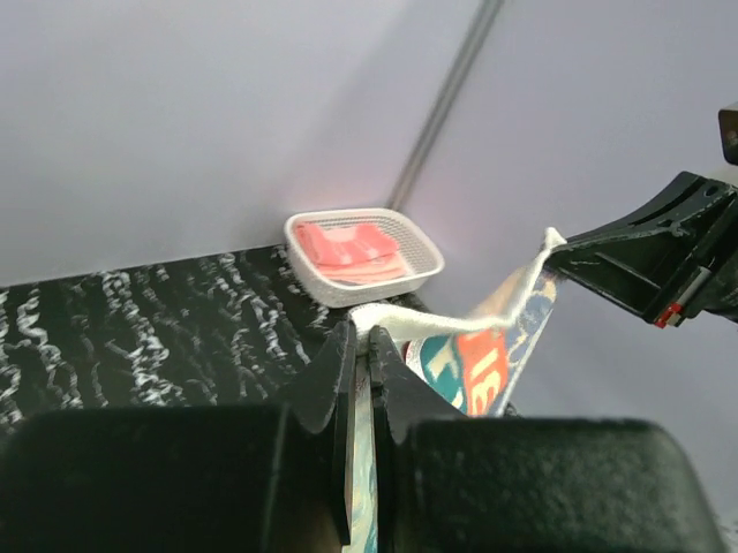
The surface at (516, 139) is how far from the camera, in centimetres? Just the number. 88.7
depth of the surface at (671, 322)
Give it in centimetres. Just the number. 30.3
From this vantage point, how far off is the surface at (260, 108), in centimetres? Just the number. 74.0
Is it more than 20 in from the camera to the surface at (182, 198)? Yes
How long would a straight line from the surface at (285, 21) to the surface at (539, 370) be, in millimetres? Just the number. 794
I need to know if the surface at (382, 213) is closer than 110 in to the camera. Yes
